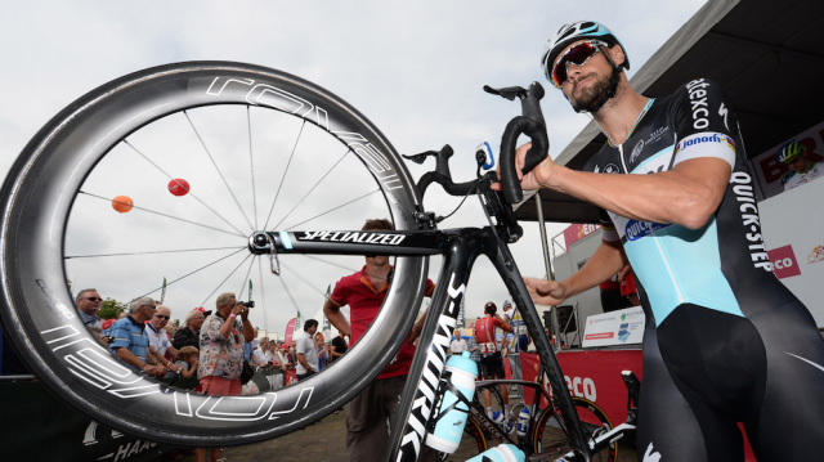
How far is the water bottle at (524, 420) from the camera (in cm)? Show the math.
Opposite edges: (526, 406), (520, 437)
True span ≈ 28.7 cm
Span in pixels = √((526 - 520)² + (437 - 406)²) = 32 px
Focal length ≈ 400 px
Distance from the camera = focal length × true span / span in pixels = 400 × 28.7 / 32 = 358.8 cm
